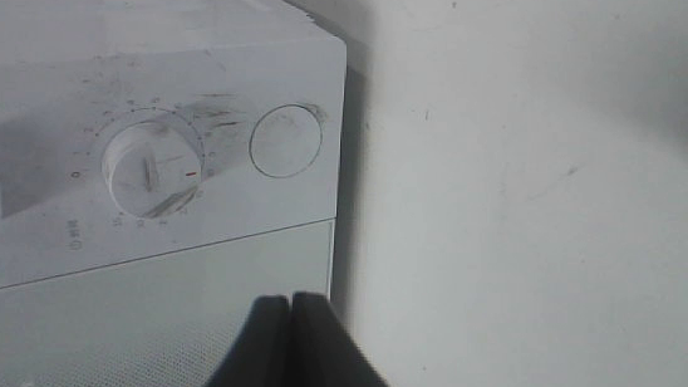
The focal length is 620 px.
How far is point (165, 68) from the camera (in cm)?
24.8
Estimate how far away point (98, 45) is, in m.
0.247
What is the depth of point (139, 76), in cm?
24.5
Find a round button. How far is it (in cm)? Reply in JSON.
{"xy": [288, 138], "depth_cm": 28.3}
